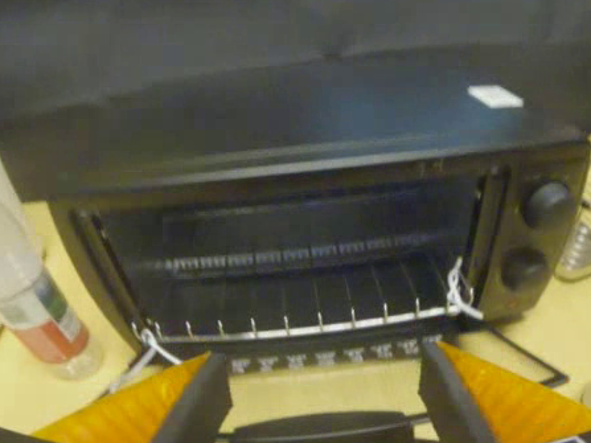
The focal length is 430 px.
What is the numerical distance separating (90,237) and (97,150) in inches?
3.15

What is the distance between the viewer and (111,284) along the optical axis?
28.0 cm

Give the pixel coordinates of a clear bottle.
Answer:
[13, 273]

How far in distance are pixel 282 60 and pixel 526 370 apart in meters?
0.495

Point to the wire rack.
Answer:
(299,304)

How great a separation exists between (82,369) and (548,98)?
2.490 feet

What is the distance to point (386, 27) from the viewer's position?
0.508 m

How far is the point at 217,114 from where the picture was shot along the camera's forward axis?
31.8cm

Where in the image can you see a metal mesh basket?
(587, 240)

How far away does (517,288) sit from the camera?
268mm

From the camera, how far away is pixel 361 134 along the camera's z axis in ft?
0.826

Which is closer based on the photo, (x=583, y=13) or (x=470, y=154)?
(x=470, y=154)

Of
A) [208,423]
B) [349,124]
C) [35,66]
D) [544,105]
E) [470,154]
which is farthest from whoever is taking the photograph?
[544,105]

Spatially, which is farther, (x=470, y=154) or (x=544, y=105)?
(x=544, y=105)

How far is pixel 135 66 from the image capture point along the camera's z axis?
508 millimetres

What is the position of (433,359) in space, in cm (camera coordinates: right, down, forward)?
(4.8, 5.7, 13.8)

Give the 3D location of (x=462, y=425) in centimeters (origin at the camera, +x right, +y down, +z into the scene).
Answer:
(4.4, 6.4, 9.7)

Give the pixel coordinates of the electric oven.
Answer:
(325,214)

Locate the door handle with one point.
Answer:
(321, 441)

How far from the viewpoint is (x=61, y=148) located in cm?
57.0

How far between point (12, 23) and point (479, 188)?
624 mm

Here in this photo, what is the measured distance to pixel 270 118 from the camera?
29.2cm
